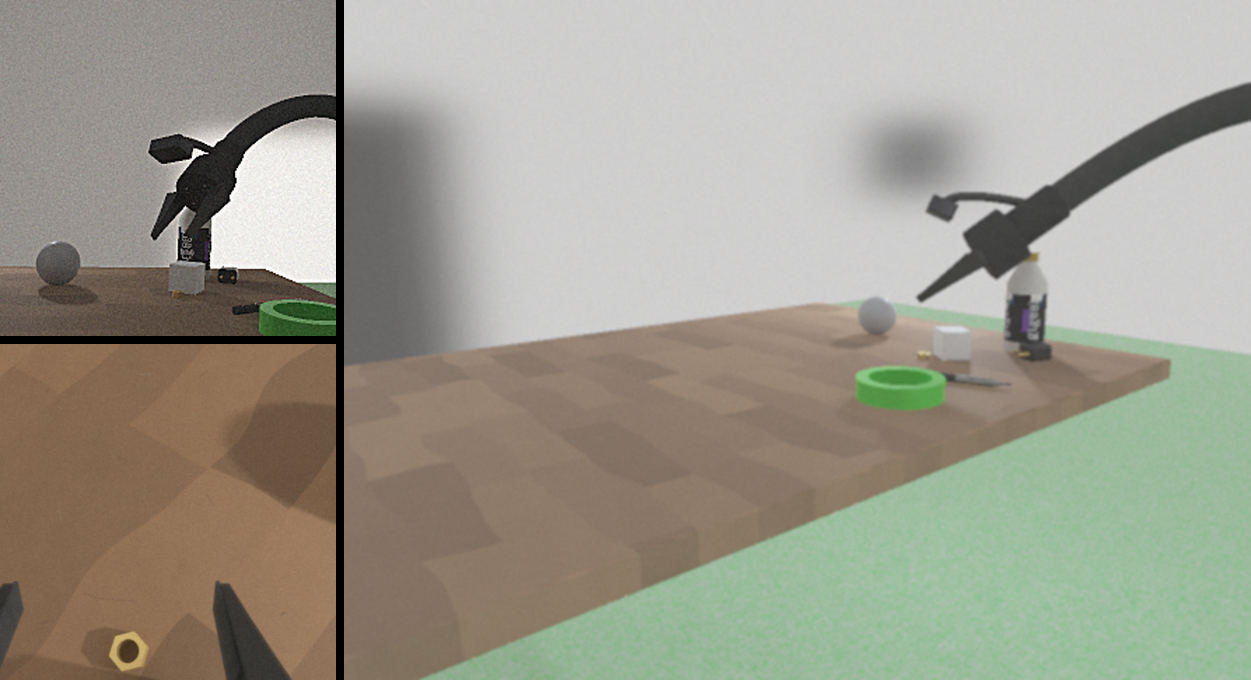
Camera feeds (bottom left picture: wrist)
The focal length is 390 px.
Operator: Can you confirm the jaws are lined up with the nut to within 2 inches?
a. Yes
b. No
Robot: b
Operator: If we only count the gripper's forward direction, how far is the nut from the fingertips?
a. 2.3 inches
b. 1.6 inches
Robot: b
